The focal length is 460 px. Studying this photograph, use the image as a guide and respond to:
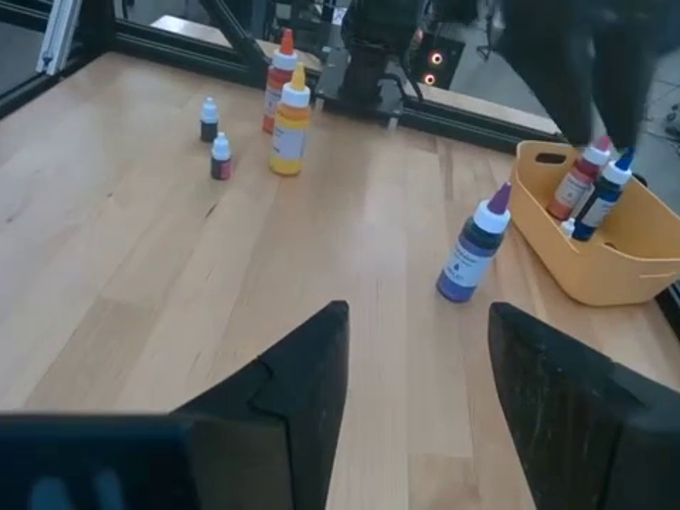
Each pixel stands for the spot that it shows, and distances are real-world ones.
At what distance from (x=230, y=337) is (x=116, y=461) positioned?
309mm

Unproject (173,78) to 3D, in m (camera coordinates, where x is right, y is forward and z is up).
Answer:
(-0.216, 0.614, 0.230)

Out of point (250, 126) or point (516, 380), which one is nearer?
point (516, 380)

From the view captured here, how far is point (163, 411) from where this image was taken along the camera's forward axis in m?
0.288

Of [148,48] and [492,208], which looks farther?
[148,48]

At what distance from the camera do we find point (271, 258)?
1.322 feet

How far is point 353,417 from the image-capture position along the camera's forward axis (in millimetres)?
307

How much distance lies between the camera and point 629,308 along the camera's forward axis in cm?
44.6

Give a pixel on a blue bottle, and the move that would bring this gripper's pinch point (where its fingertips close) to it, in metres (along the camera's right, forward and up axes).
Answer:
[599, 191], offset (0.266, 0.373, 0.087)

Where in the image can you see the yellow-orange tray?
(618, 242)

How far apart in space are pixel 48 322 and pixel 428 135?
1.656ft

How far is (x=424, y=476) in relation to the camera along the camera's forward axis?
11.22 inches

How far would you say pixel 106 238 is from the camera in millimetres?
384

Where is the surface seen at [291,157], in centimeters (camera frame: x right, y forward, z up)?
(-5.0, 48.5, 10.1)

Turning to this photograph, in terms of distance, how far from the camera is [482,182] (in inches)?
22.67

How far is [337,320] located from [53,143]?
47.4 centimetres

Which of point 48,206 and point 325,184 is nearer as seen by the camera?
point 48,206

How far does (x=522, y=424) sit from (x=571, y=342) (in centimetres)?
1.9

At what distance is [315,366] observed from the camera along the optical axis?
0.074m
